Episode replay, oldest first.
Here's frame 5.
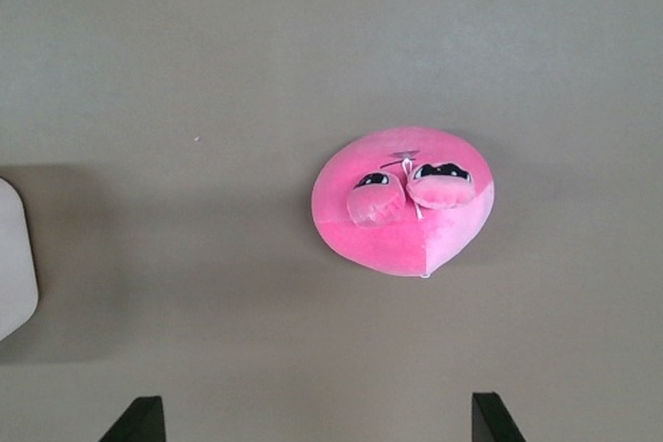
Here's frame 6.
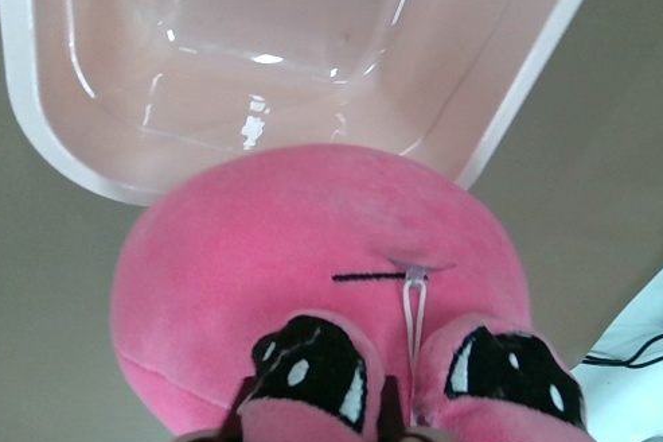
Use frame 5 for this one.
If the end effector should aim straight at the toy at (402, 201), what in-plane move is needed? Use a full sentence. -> For the TCP to aim directly at the toy at (402, 201), the required in-plane correction is 2.1 in right and 1.5 in up.
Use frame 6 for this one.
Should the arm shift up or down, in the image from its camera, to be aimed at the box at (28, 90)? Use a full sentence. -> In the camera picture, the jaws need to travel toward the box at (28, 90) by going up.
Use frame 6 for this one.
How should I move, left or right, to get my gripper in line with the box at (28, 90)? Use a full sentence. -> To bring the tool in line with the box at (28, 90), nudge it left.
